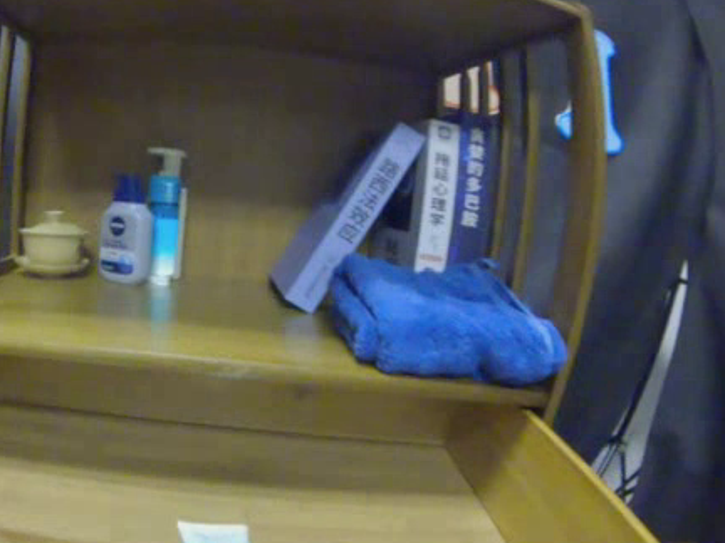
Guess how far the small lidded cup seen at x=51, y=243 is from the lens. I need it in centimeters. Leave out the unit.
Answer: 54.0
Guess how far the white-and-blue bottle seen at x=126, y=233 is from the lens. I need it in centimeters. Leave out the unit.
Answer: 56.6
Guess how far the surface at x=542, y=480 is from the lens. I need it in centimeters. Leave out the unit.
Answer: 37.7
